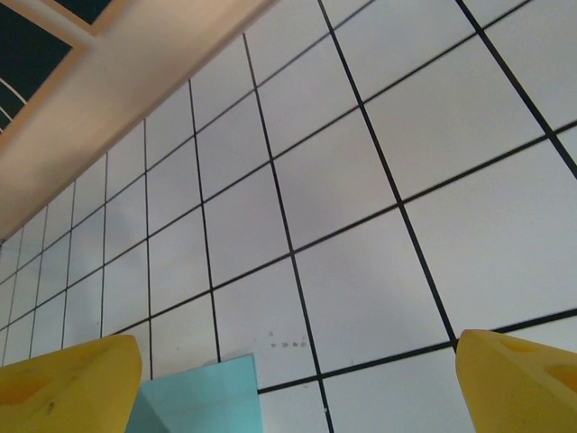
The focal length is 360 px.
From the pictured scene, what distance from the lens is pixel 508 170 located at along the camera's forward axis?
22.6 centimetres

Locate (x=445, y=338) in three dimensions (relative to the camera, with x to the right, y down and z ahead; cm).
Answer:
(9.9, 7.4, 22.2)

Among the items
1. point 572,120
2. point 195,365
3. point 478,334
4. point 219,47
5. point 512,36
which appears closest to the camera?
point 478,334

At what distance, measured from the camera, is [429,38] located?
0.936 ft

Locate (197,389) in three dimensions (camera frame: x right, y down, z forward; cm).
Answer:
(-8.4, 15.7, 32.9)

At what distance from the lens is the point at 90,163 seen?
609mm

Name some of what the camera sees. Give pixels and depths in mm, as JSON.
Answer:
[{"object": "sheet", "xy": [197, 397], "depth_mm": 326}]

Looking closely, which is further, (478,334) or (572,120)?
(572,120)

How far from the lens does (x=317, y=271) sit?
0.29m

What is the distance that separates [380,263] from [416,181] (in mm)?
65

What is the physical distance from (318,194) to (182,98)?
11.04 inches

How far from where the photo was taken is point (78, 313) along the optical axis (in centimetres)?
49.1

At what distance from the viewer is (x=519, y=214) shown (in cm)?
21.7

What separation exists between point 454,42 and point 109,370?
0.31 metres

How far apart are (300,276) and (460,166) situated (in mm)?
147

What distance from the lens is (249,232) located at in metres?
0.34

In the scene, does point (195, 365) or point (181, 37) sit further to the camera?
point (181, 37)

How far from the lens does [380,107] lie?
0.29 meters
